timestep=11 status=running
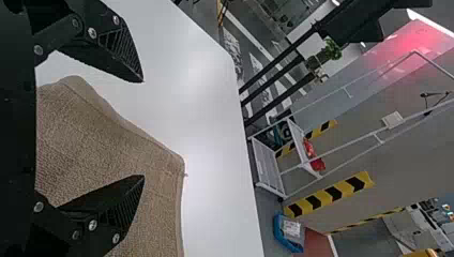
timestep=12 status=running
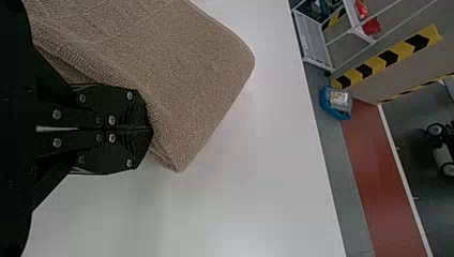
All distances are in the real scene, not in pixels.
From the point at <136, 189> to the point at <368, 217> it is 205 cm.
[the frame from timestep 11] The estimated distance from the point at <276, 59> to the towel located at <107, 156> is 205 cm.
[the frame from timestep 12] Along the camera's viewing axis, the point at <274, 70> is 39 cm out.
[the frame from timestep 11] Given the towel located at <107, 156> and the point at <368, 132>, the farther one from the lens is the point at <368, 132>.
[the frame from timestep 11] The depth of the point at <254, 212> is 43 cm.
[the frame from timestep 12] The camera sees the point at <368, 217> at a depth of 178 cm.
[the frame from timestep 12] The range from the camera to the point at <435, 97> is 408 cm.
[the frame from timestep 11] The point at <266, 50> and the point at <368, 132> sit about 392 cm from each other.
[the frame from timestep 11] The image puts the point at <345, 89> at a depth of 212 cm.
